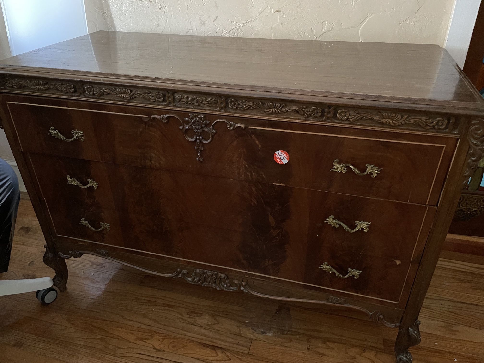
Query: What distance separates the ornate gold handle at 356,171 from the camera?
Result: 1.20 metres
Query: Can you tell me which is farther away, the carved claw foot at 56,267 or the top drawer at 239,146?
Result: the carved claw foot
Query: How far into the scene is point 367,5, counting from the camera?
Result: 1.51 metres
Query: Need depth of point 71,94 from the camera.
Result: 1.31 metres
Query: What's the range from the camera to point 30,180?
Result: 1.49 metres
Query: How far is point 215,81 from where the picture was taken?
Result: 1.22 metres
